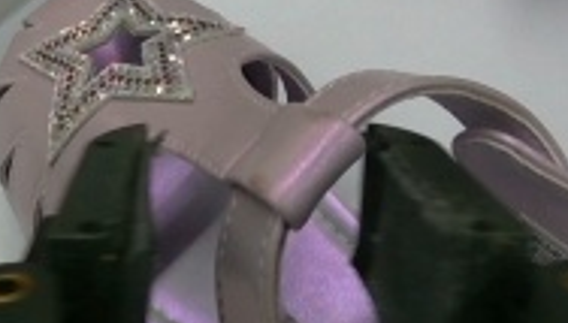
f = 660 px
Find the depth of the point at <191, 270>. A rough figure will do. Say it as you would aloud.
Six inches.
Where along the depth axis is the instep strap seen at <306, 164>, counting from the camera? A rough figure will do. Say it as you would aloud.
Three inches.
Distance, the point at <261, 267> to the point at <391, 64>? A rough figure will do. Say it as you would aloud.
Five inches.
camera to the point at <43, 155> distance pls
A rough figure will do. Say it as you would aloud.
Five inches.
